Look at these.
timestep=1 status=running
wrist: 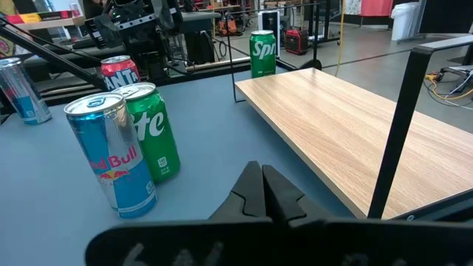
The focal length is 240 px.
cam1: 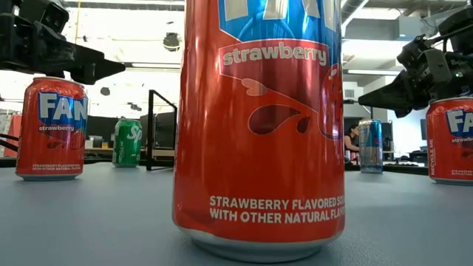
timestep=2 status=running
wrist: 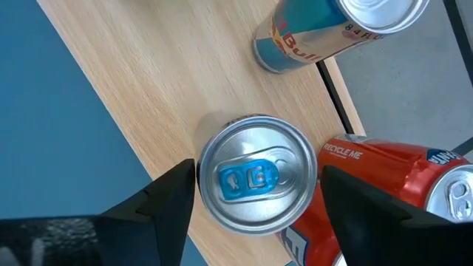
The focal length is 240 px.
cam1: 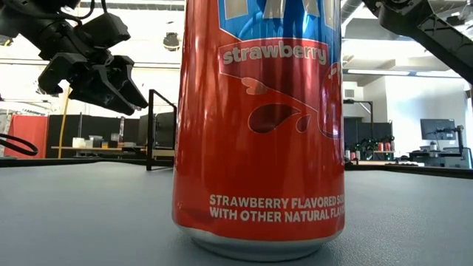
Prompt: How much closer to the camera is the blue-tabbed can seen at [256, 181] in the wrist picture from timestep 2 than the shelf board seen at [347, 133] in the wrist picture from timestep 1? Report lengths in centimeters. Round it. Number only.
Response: 18

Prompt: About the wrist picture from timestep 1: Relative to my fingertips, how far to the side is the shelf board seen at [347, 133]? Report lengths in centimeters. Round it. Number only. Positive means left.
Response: -11

